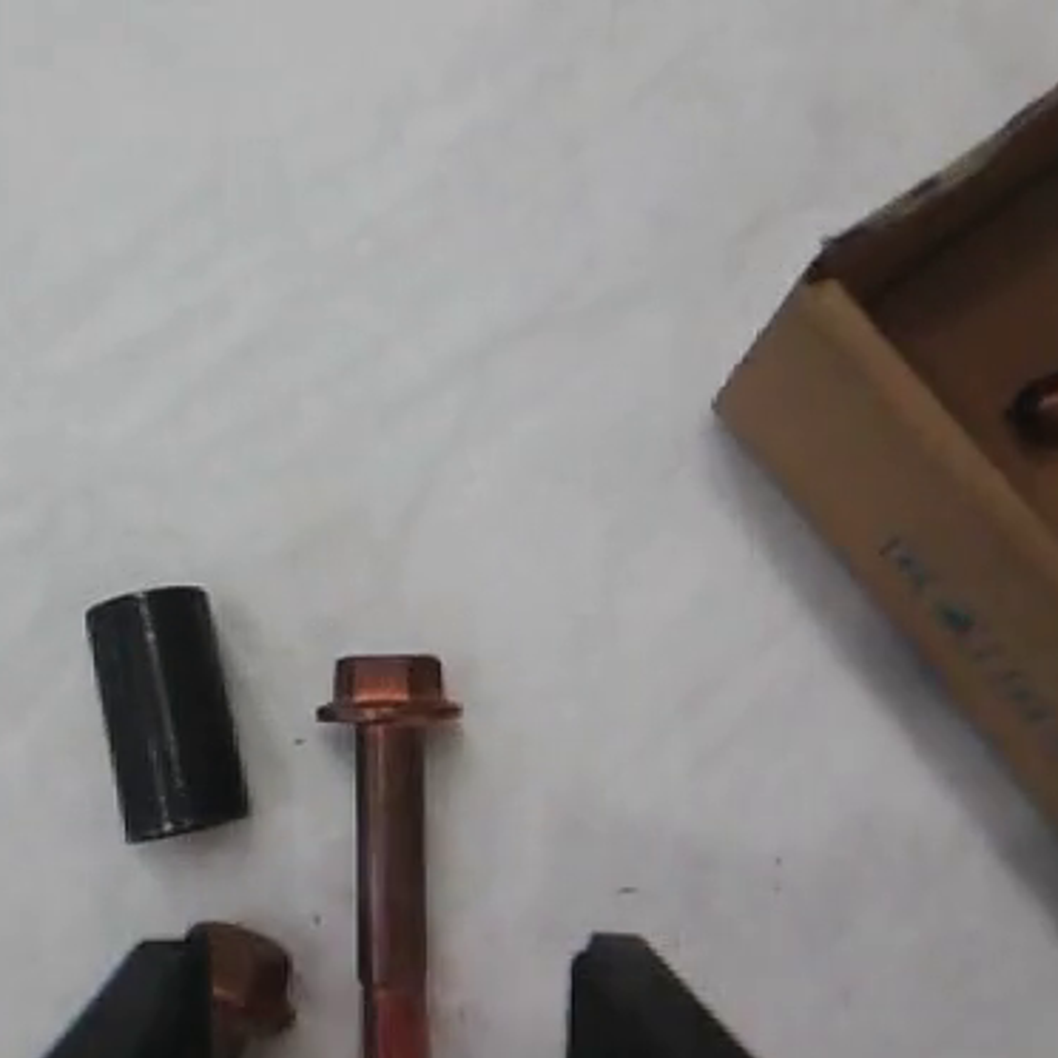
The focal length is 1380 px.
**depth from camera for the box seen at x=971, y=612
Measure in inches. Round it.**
About 7 in.

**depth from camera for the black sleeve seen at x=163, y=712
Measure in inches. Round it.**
About 8 in.

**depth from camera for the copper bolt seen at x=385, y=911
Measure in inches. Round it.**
About 8 in.

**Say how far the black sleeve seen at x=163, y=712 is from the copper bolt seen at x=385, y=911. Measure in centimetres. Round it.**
About 4 cm apart.

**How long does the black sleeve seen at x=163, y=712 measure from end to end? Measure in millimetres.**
34 mm.

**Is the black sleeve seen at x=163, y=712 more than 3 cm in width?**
no

